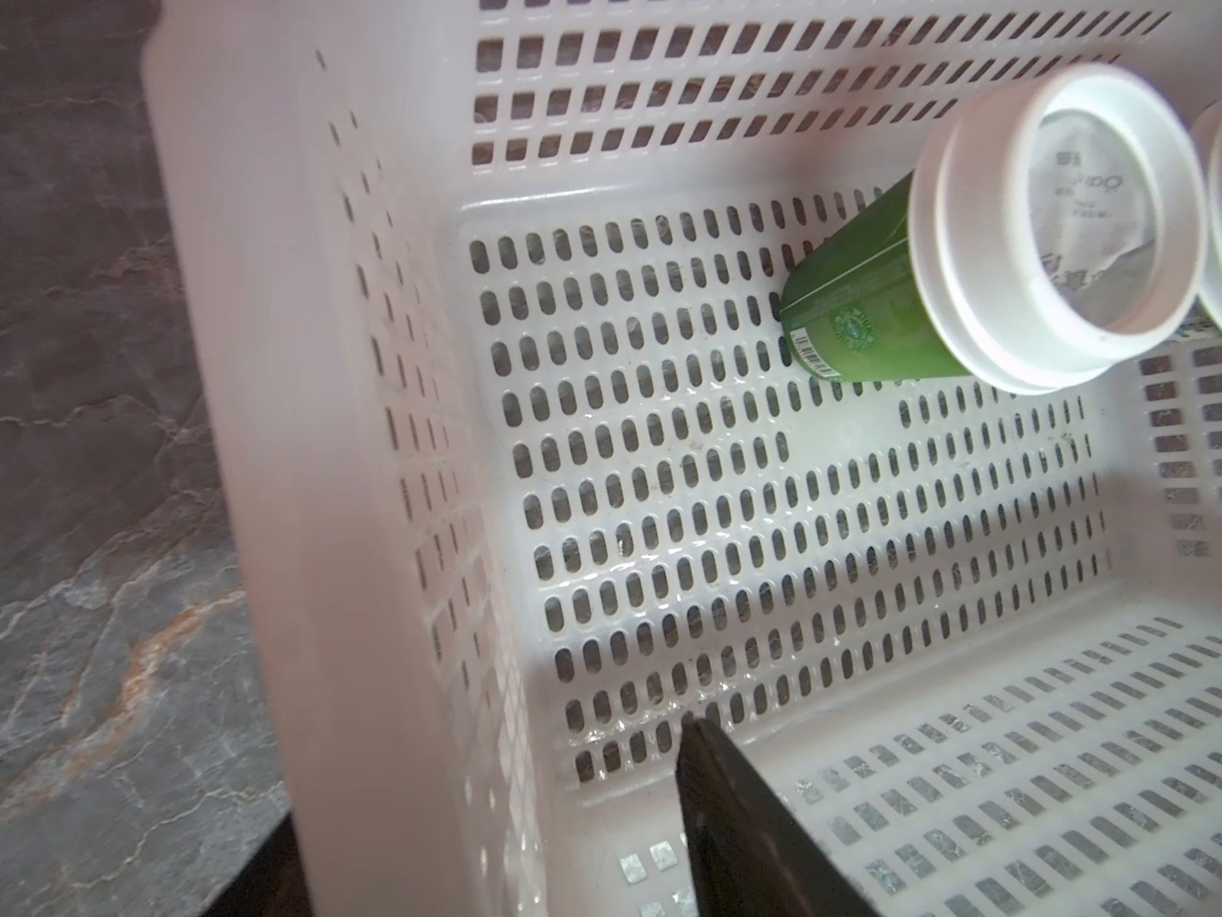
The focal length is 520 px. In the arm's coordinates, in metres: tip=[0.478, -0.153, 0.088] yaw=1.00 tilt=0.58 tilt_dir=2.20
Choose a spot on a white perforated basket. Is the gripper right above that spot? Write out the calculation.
White perforated basket: at (578, 529)
Where the gripper would land: (485, 640)
Gap right in the image ≈ 0.030 m
Gap up in the image ≈ 0.032 m
Image right, in the arm's axes = (cos(yaw), sin(yaw)) = (cos(1.00), sin(1.00)) = (0.540, 0.841)
Image up, in the arm's axes = (-sin(yaw), cos(yaw)) = (-0.841, 0.540)
Move = gap right · image right + gap up · image up = 0.030 · (0.540, 0.841) + 0.032 · (-0.841, 0.540) = (-0.011, 0.043) m
Goal = tip + move = (0.478, -0.153) + (-0.011, 0.043) = (0.467, -0.110) m
Distance to move = √((-0.011)² + 0.043²) = 0.044 m
Lined up (within 0.02 m)? 0.044 ≥ 0.02, so no
